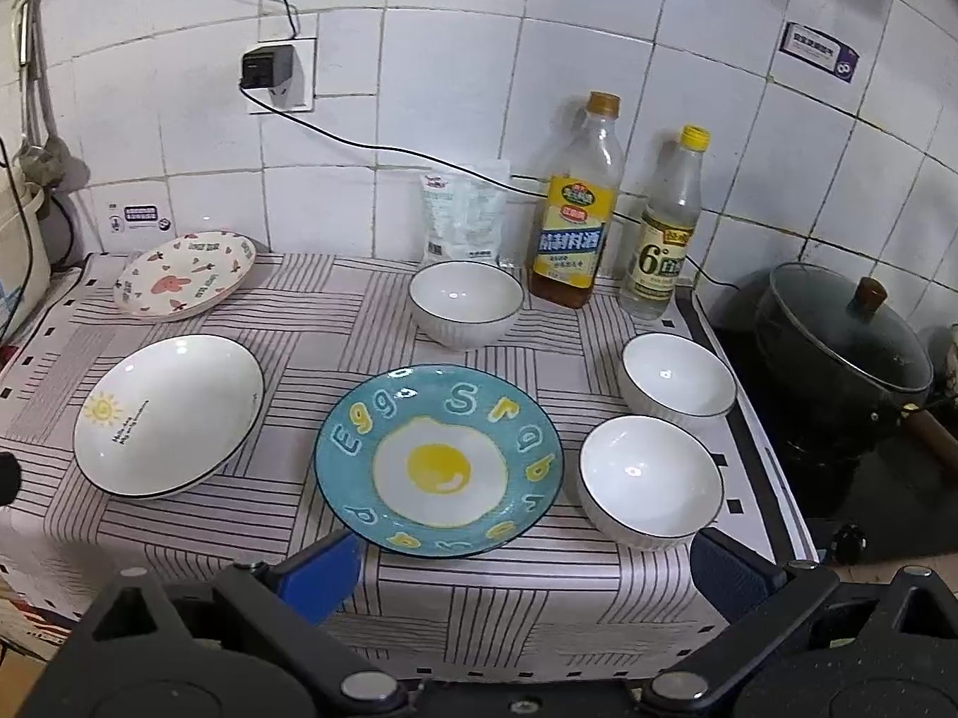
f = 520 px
What's the minimum gripper opening that fits around the plate at (434, 460)?
0.197 meters

How far is the bowl at (650, 486) to the plate at (434, 460)?
0.184 meters

Estimate the distance between the camera and the plate at (434, 460).
0.427 meters

